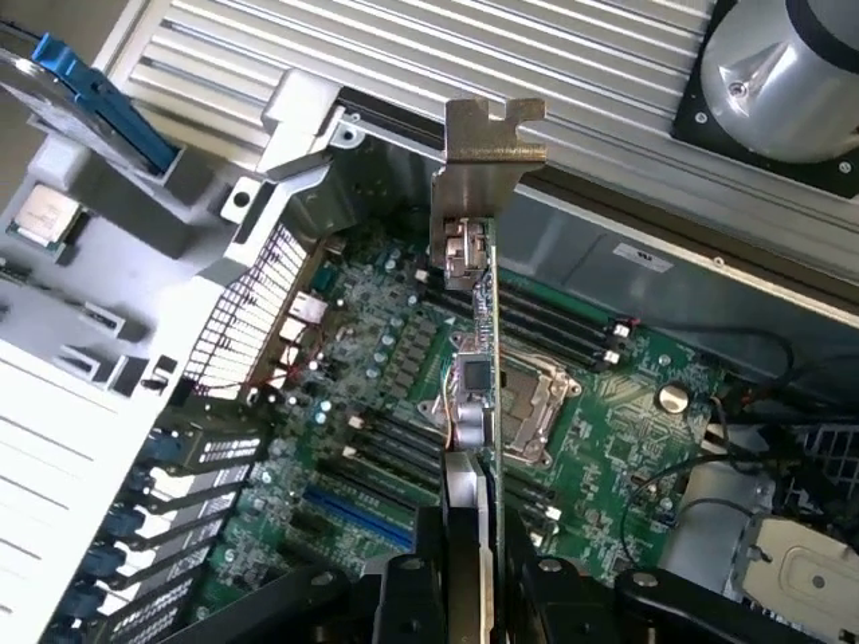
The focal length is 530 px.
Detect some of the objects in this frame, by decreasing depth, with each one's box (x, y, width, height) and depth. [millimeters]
- black memory slot: [369, 417, 75, 43], 381 mm
- silver cylindrical device: [701, 0, 158, 162], 378 mm
- black memory slot: [350, 444, 90, 50], 378 mm
- black memory slot: [353, 429, 87, 46], 378 mm
- black memory slot: [317, 460, 100, 53], 371 mm
- blue expansion slot: [303, 486, 109, 64], 366 mm
- black cable: [710, 396, 50, 79], 348 mm
- black cable: [619, 453, 142, 113], 326 mm
- blue plastic clip: [31, 34, 148, 140], 317 mm
- black cable: [635, 319, 161, 58], 296 mm

